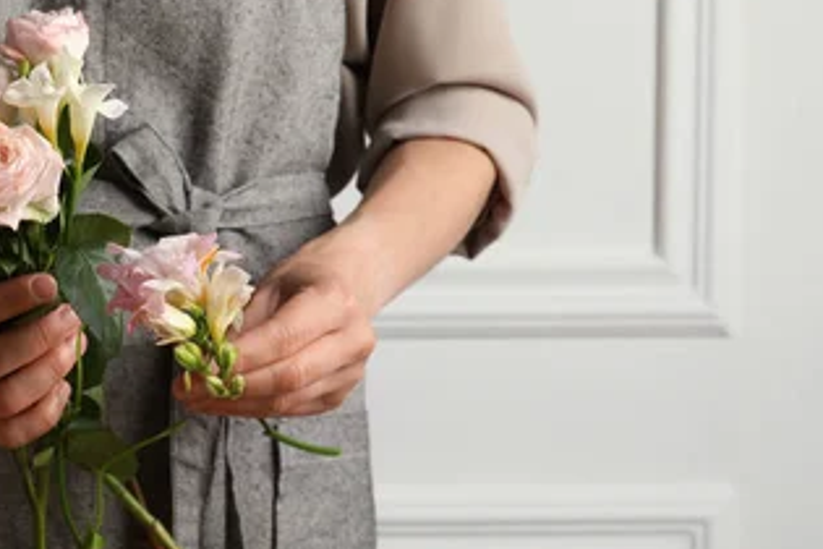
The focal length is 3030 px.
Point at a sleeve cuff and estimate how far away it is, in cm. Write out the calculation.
Pixel: (466, 126)
Opposite edges: (398, 103), (526, 184)
Span in the image = sqrt((526 - 398)^2 + (184 - 103)^2) = 151 px
Physical span ≈ 9.8 cm
Depth = focal length * physical span / span in the image = 3030 * 9.8 / 151 = 196.6 cm
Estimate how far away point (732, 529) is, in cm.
265.6
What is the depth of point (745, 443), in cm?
266.0
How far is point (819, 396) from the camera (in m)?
2.661
